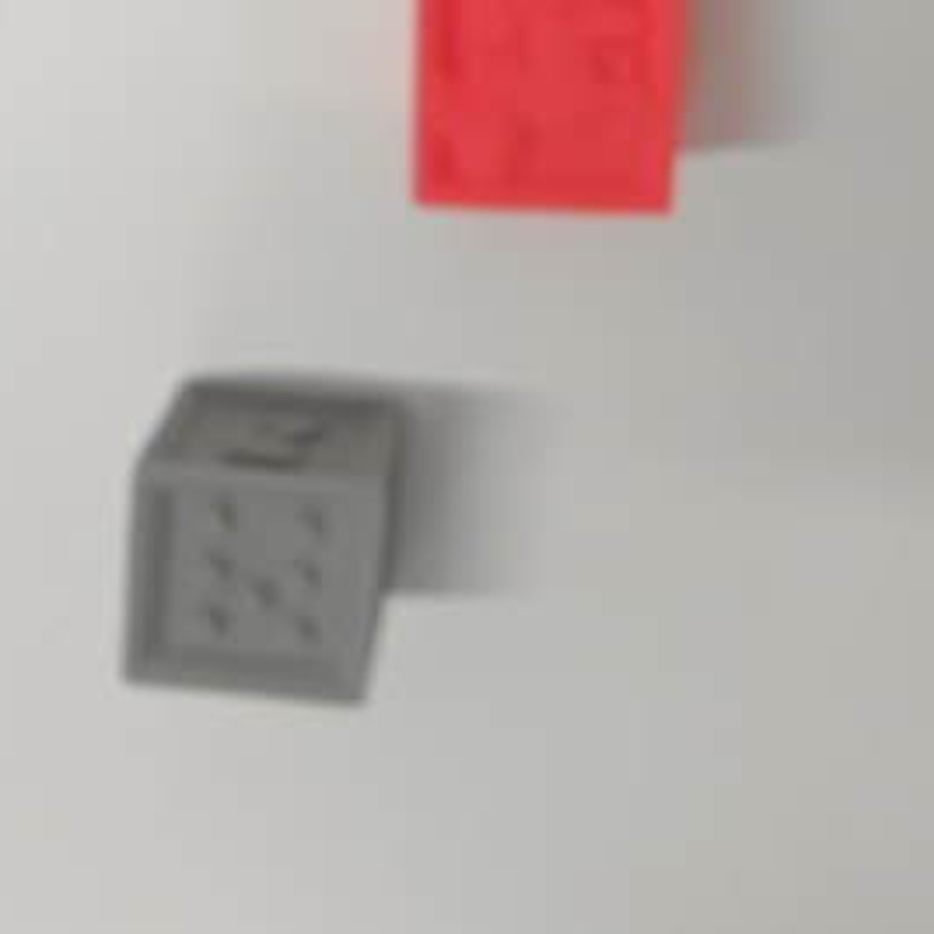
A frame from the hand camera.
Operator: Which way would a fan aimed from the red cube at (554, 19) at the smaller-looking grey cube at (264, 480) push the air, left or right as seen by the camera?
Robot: left
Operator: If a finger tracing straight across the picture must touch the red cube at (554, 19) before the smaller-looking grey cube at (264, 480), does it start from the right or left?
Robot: right
